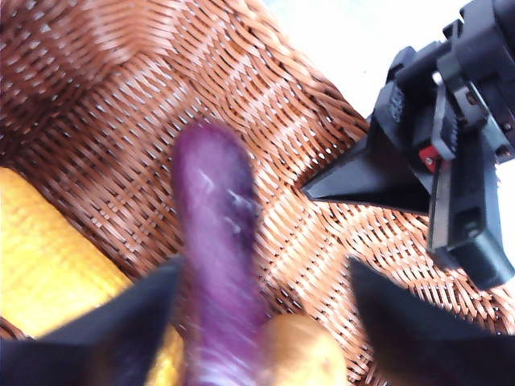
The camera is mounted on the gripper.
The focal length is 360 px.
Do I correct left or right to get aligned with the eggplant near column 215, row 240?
Left, as far as I can tell.
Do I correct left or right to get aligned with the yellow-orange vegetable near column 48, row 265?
Left, as far as I can tell.
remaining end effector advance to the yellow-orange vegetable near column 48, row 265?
Something like 1.3 inches.
